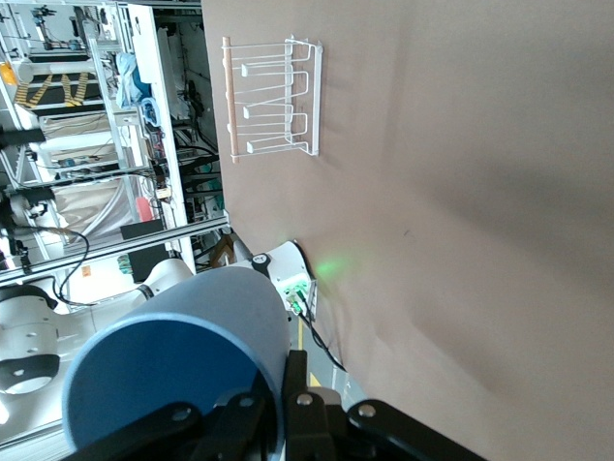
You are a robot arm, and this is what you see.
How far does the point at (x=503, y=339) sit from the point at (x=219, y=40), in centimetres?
Around 124.9 centimetres, point to point.
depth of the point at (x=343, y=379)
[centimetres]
Close to 107.5 centimetres.
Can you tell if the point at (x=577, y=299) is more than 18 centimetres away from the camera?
yep
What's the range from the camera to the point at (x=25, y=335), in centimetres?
Estimated at 58.2 centimetres.
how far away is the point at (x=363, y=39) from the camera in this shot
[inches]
Around 25.8 inches.
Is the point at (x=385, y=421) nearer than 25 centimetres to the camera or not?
yep
